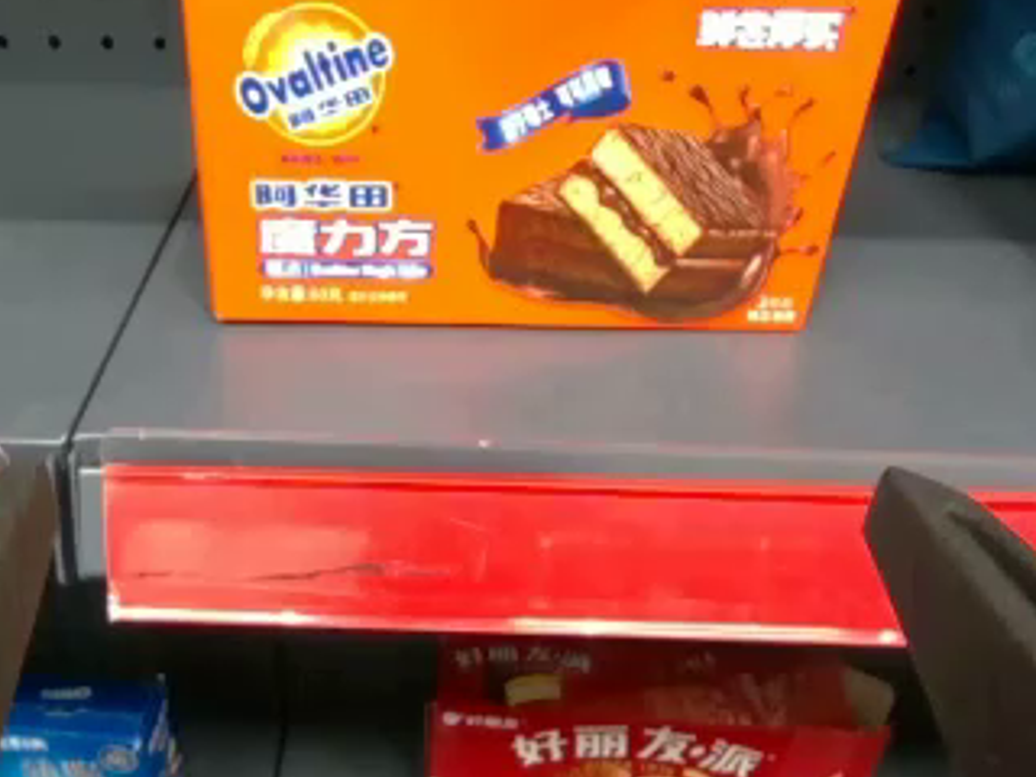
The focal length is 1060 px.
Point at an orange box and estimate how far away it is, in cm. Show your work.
Position in the image: (532, 131)
Edges: (195, 139), (859, 139)
Span in the image = 859 - 195 = 664 px
True span ≈ 18.3 cm
Distance from the camera = focal length * true span / span in the image = 1060 * 18.3 / 664 = 29.2 cm
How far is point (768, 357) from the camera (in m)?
0.316
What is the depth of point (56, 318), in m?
0.322
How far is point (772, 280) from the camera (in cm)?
32.1
